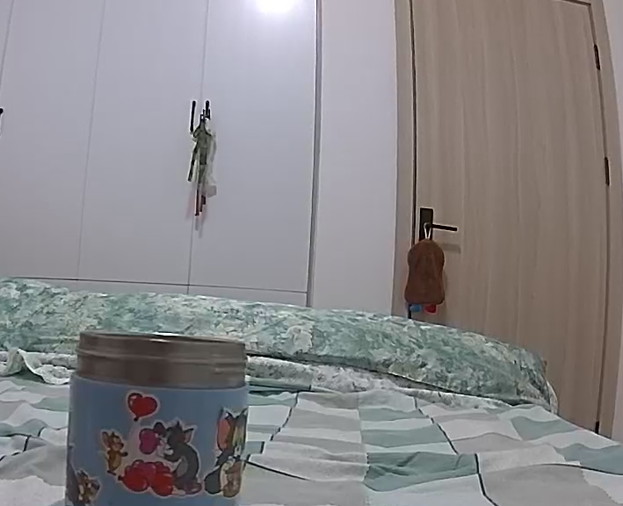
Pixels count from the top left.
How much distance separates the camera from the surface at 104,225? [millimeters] roughly 2361 mm
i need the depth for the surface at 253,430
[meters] roughly 0.725 m
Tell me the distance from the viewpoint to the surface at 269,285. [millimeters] roughly 2343 mm
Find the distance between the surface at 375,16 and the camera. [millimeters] roughly 2506 mm
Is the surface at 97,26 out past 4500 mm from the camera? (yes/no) no
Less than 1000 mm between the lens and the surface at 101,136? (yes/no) no
